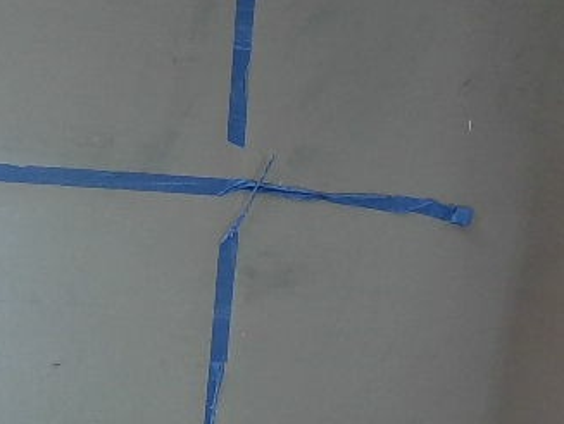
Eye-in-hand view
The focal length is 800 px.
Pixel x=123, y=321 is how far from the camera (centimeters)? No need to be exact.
45
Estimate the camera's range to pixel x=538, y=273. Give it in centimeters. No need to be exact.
47
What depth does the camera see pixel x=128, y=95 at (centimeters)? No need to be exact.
43
